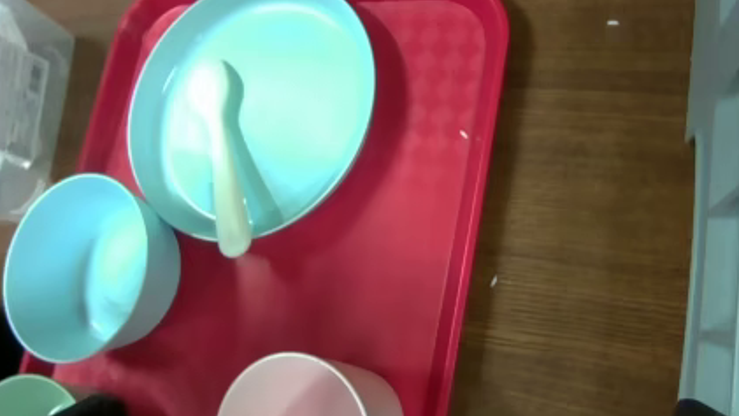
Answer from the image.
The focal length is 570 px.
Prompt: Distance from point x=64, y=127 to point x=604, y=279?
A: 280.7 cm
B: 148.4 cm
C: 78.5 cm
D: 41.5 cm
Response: D

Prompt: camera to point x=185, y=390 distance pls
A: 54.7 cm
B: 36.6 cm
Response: B

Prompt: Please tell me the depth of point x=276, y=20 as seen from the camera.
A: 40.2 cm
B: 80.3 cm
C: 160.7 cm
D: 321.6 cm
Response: A

